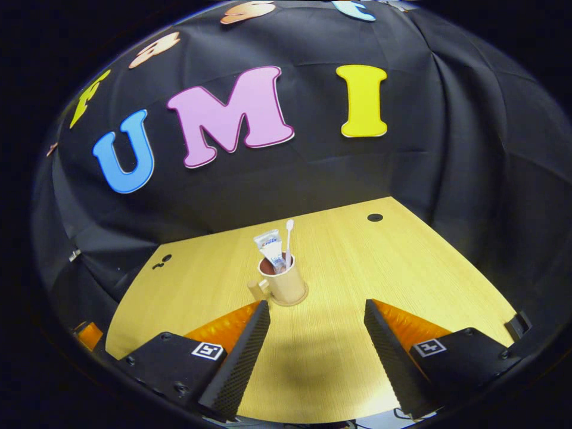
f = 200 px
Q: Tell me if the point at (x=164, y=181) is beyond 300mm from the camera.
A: yes
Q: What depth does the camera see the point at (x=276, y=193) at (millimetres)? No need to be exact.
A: It's about 685mm away.
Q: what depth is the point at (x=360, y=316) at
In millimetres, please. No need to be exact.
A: About 292mm.
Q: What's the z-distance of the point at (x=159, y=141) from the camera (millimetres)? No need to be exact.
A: 496mm from the camera.
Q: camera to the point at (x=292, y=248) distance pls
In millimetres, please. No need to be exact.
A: 571mm, roughly.
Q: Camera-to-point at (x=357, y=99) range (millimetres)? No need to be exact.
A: Around 485mm.
